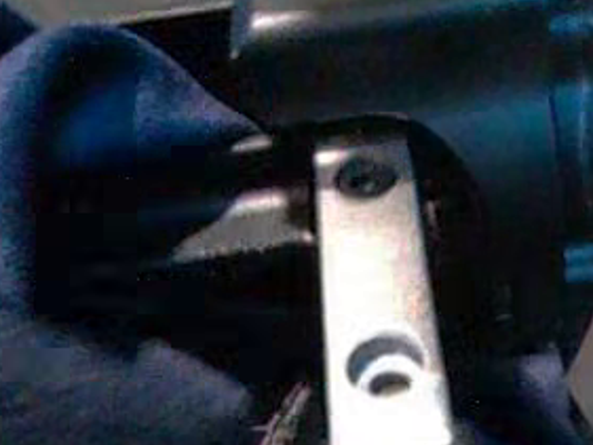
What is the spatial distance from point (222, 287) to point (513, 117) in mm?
33

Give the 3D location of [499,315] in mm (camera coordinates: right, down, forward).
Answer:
(23, 10, 94)

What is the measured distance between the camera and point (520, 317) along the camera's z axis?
9.4 centimetres

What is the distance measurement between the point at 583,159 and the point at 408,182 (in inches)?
0.79

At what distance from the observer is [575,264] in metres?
0.090

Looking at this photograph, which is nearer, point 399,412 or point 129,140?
point 399,412

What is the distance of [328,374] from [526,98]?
3.3cm

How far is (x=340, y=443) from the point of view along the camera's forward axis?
0.066 metres

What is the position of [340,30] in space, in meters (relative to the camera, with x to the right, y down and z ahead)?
(0.004, -0.017, 0.080)

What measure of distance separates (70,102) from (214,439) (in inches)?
1.39

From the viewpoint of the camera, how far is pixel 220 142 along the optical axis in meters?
0.092

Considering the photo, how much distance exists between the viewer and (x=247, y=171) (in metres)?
0.091

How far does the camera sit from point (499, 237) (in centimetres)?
8.7

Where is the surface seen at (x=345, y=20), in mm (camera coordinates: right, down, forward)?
(5, -18, 80)

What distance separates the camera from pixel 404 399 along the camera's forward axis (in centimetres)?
6.8

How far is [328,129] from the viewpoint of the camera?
0.084 meters

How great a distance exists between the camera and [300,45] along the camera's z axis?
80mm

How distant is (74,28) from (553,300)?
0.184ft
